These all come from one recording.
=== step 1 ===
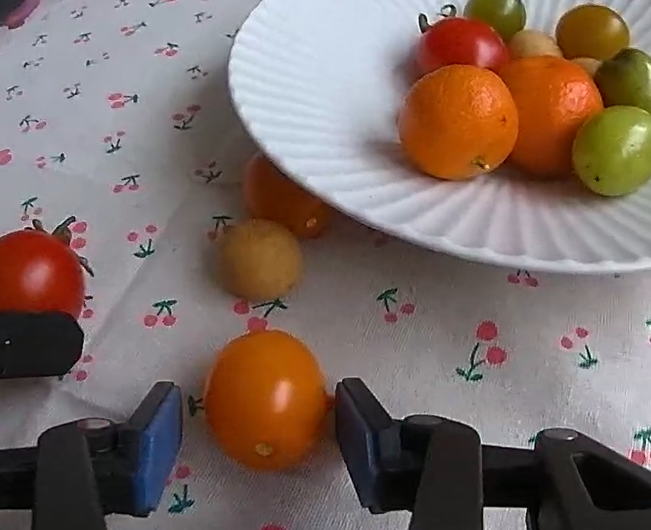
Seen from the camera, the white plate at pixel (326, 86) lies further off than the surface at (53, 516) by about 16 cm.
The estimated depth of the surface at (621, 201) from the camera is 18 cm.
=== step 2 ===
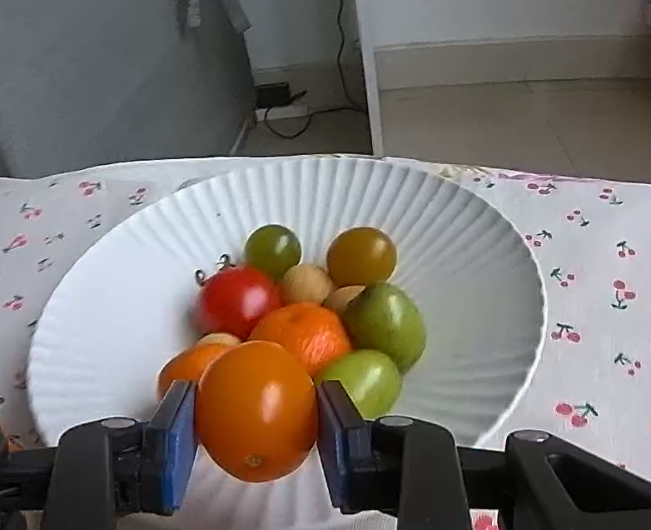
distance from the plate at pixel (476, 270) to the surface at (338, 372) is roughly 8 cm
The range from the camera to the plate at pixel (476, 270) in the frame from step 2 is 26 cm.
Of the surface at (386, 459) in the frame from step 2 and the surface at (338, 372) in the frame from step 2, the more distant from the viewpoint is the surface at (338, 372) in the frame from step 2.
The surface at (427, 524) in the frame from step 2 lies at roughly 7 cm from the camera.
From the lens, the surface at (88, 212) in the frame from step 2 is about 40 cm away.
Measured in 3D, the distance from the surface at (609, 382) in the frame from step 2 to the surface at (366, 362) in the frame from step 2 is 12 cm.
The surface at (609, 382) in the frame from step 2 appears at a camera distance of 25 cm.
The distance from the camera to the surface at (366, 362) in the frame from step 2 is 21 cm.
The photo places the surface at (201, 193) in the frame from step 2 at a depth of 32 cm.
